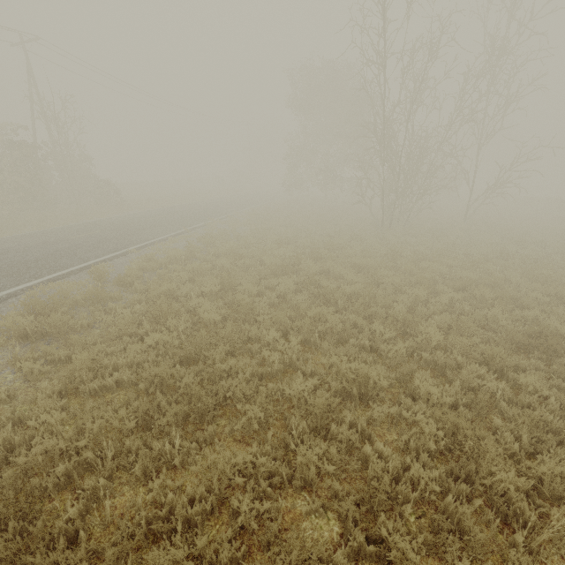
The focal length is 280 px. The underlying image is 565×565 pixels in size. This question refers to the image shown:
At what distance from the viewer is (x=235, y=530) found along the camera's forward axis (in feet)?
9.91

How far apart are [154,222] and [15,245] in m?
7.10

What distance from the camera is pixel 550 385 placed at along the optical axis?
5457mm

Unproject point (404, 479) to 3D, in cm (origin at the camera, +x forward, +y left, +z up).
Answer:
(356, -154, -249)

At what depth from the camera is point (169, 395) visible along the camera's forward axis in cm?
471

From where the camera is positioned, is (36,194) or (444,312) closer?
(444,312)

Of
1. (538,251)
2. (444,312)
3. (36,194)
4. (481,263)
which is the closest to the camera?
(444,312)

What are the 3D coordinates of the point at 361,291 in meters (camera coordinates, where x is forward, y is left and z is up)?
(8.44, -2.36, -0.28)

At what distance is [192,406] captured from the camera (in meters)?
4.16

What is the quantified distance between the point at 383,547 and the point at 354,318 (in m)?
4.67

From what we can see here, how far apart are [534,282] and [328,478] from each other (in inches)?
388

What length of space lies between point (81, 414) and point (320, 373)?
3968 mm

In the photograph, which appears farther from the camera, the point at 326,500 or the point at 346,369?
the point at 346,369

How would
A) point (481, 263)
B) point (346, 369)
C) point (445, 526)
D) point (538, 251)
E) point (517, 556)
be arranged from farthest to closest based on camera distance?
point (538, 251), point (481, 263), point (346, 369), point (445, 526), point (517, 556)

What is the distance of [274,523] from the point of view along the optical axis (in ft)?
10.3

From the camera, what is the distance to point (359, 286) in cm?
866

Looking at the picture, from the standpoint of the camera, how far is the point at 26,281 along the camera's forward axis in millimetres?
8922

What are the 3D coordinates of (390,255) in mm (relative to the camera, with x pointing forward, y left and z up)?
(12383, -4740, 1180)

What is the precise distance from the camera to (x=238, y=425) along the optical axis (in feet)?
13.5

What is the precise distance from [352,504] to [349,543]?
15.1 inches

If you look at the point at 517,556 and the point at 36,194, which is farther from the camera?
the point at 36,194

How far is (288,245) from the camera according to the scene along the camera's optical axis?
527 inches
